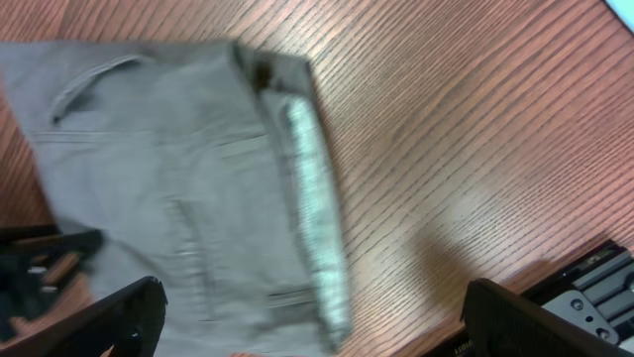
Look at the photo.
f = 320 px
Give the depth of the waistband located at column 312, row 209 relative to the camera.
29.6 cm.
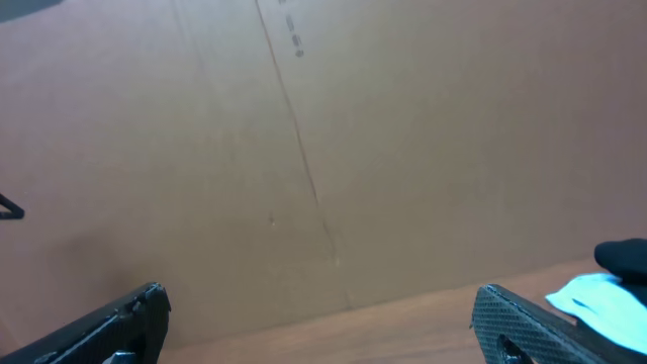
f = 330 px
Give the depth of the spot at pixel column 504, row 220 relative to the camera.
60.3 cm.
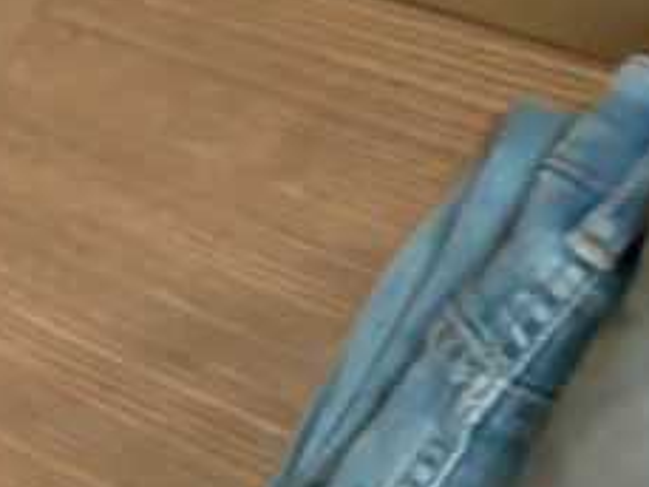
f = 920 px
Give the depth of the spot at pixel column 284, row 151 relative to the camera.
34.1 cm.
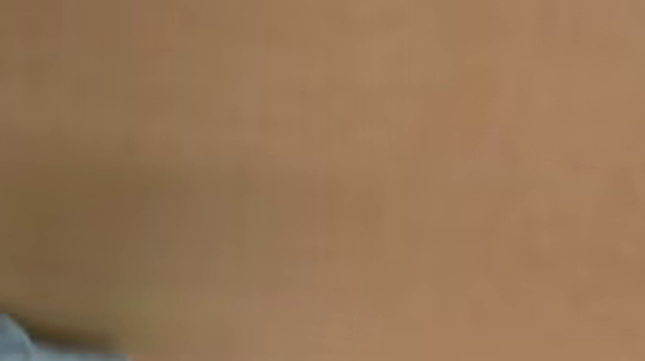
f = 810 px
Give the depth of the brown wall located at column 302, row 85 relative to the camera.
29.7 cm.
